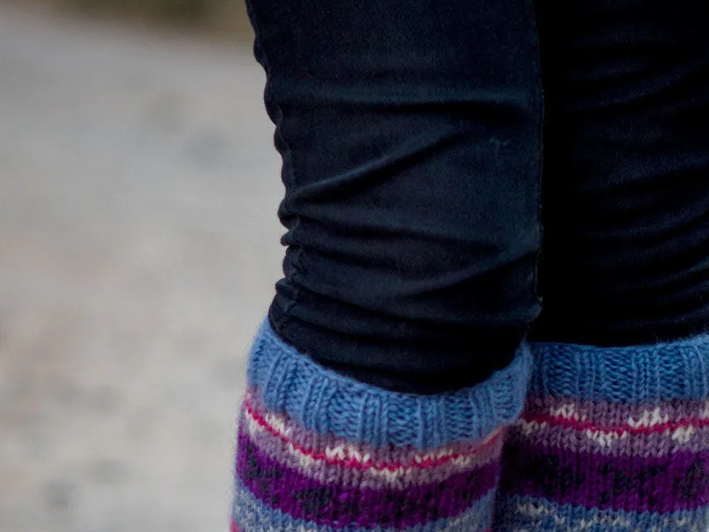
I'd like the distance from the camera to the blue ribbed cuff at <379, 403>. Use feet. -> 4.0
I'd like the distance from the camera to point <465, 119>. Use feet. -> 3.9
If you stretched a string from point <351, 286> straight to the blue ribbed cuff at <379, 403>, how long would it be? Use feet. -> 0.2
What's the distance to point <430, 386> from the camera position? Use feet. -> 4.0
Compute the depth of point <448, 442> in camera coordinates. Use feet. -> 4.0
